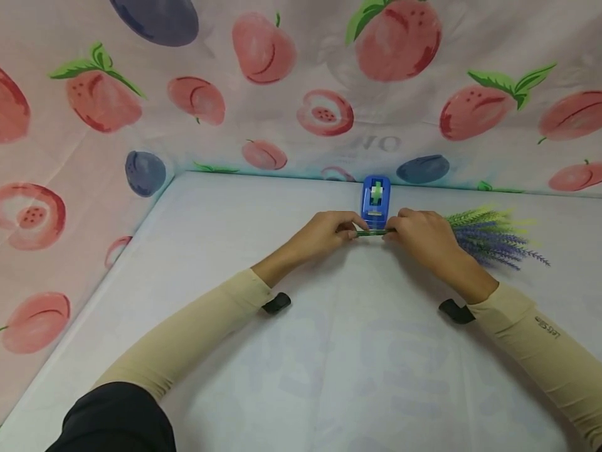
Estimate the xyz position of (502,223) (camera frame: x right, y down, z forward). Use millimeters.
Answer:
(339, -6, 472)

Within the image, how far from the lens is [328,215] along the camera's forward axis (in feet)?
1.531

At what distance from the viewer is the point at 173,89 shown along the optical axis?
1.712ft

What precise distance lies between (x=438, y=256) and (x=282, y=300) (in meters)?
0.247

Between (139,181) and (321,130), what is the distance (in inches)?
14.97

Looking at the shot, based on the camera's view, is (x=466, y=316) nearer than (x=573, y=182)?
Yes

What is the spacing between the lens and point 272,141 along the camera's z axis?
59.6cm

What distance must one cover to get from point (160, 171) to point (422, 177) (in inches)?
21.94

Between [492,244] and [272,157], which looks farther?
[272,157]

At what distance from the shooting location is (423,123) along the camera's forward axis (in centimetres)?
47.4

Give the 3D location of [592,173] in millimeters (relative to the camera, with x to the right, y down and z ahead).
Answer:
(534, -108, 498)

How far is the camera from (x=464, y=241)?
453mm

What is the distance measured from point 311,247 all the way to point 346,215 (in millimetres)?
88

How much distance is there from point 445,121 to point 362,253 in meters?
0.281

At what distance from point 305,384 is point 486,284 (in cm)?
29.0

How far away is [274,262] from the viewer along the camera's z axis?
0.435 metres

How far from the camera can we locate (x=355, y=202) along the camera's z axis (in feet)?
2.018

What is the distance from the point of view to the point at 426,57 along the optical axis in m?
0.386

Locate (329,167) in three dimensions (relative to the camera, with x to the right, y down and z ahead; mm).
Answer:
(62, -140, 645)

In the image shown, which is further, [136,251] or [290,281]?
[136,251]

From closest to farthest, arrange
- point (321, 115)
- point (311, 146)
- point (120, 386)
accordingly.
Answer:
point (120, 386) < point (321, 115) < point (311, 146)

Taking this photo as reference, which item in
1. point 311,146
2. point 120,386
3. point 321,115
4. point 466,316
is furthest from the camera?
point 311,146

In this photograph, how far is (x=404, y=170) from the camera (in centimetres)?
58.5
